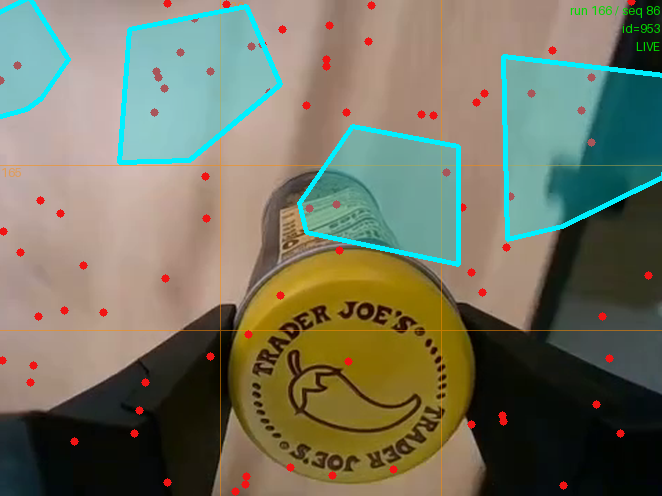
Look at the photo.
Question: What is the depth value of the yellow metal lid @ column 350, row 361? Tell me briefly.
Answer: 0.08 m from the camera.

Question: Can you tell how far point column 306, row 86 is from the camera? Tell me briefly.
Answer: It's about 0.25 m away.

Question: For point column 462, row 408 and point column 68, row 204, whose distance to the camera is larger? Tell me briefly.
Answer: Point column 68, row 204 is further.

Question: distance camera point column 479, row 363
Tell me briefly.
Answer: Approximately 0.09 m.

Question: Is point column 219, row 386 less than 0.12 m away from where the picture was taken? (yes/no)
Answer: yes

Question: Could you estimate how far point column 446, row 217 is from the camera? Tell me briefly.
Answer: Roughly 0.28 m.

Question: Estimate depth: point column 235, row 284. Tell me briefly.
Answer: 0.26 m or so.

